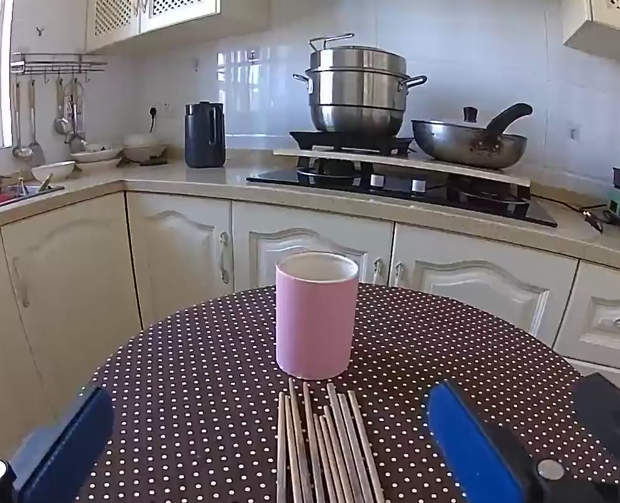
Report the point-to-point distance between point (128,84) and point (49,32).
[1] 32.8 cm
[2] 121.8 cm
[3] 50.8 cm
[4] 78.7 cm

3

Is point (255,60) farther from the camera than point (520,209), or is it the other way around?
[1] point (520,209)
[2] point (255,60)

2

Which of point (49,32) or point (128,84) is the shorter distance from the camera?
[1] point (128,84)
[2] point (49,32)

2

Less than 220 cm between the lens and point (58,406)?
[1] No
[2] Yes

2

